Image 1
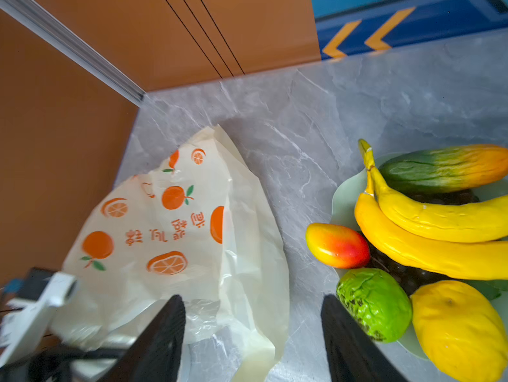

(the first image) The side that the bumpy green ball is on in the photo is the right.
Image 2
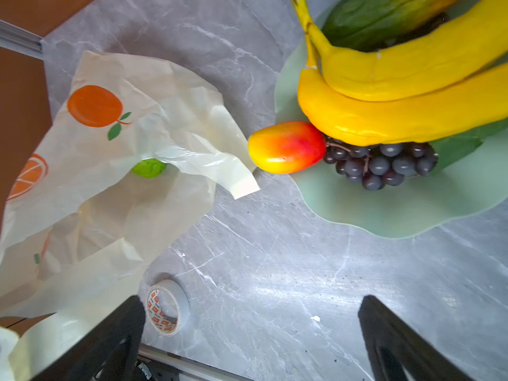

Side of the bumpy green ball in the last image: left.
